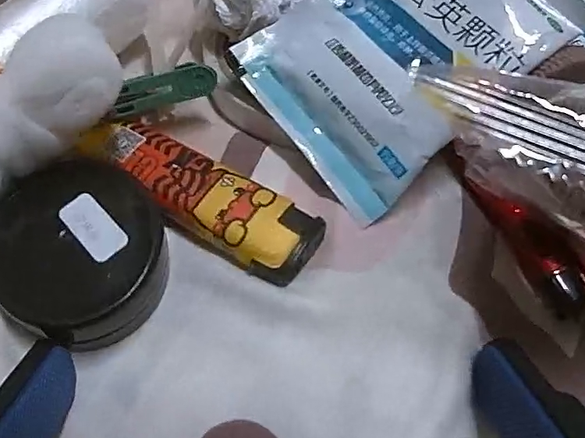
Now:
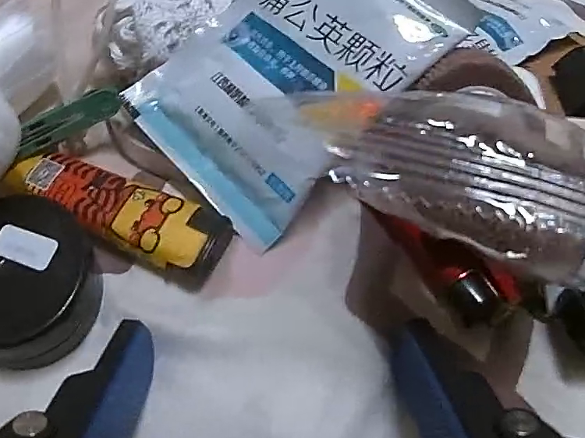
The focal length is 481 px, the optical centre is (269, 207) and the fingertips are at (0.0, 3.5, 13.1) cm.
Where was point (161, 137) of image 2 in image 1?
[267, 98]
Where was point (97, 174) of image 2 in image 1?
[182, 151]
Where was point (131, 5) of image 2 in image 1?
out of view
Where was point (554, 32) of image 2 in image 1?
out of view
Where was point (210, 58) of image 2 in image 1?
[324, 23]
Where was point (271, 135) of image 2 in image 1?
[387, 107]
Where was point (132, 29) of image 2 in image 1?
out of view
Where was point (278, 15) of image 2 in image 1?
out of view
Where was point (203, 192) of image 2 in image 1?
[309, 159]
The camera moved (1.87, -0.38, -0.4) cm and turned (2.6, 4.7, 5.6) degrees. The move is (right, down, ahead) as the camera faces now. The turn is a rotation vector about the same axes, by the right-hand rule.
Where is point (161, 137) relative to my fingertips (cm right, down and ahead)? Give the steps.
In image 1: (267, 98)
Lens distortion: small
With the camera's turn undone = (267, 98) rotated by (-2.6, -4.7, -5.6) degrees = (218, 123)
Shift in x = 218 - 161 = 57 px
Pixels from centre = 218 - 269 = -51 px
Depth = (focal length * move right - pixels from centre * move ahead) / shift = (481 * 1.87 - (-51) * (-0.4)) / 57 = (899.47 - 20.4) / 57 = 879.07 / 57 = 15.4 cm
Right of the camera ≈ -3.6 cm
Down from the camera ≈ -2.3 cm
From the fingertips = (right, down, depth) - fingertips = (-3.6, -2.3, 15.4) - (0.0, 3.5, 13.1) = (-3.6, -5.8, 2.3) cm
Would the fingertips close on that exact spot? no
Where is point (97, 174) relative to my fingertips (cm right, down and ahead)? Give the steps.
In image 1: (182, 151)
Lens distortion: too large to triangulate
Depth by eye ≈ 13.9 cm
Right of the camera ≈ -5.2 cm
Down from the camera ≈ -1.0 cm
From the fingertips = (right, down, depth) - fingertips = (-5.2, -1.0, 13.9) - (0.0, 3.5, 13.1) = (-5.2, -4.5, 0.8) cm
Would the fingertips close on that exact spot? no
